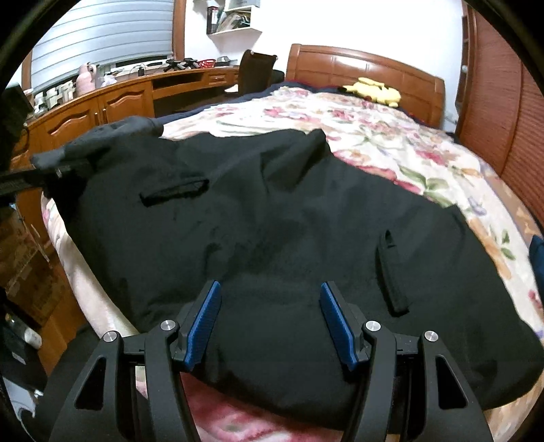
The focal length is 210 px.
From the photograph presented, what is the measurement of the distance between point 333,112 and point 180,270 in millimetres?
890

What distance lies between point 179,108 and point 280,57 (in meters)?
1.074

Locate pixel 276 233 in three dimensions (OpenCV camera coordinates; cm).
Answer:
(0.3, 0.3, 15.6)

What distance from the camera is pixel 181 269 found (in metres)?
0.128

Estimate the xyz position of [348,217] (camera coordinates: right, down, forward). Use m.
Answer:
(0.066, -0.011, 0.173)

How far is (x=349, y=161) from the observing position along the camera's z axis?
32.3 centimetres

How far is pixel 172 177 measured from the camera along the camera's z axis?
0.189 meters

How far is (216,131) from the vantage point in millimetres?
419

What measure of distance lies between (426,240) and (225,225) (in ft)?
0.593

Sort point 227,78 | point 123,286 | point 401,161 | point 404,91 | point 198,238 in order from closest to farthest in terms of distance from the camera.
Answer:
point 123,286 < point 198,238 < point 401,161 < point 404,91 < point 227,78

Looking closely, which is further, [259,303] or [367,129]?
[367,129]

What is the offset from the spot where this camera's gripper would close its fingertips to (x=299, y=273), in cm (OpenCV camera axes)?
(1.7, -0.8, 0.7)

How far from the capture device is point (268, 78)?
1326mm

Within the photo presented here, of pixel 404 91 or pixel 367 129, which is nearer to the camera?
pixel 367 129

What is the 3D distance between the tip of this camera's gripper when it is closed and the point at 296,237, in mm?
45

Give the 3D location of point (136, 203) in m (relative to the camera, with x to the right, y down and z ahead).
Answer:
(-0.119, -0.023, 0.157)

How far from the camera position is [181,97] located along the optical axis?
3.962 ft

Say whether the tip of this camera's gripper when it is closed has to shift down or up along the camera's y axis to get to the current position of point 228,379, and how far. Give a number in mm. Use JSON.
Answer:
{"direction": "down", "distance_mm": 34}

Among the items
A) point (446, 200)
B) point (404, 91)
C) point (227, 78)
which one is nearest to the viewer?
point (446, 200)

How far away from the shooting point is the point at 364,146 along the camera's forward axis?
1.327 ft

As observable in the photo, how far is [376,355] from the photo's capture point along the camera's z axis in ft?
0.177

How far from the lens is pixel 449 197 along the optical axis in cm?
25.8

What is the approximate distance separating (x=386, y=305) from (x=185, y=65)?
1882 millimetres

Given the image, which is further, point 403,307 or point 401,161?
point 401,161

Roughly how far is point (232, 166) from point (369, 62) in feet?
6.019

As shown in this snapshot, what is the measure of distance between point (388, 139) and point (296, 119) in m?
0.275

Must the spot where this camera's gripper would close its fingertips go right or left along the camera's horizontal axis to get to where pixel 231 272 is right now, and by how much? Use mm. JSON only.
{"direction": "left", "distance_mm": 27}
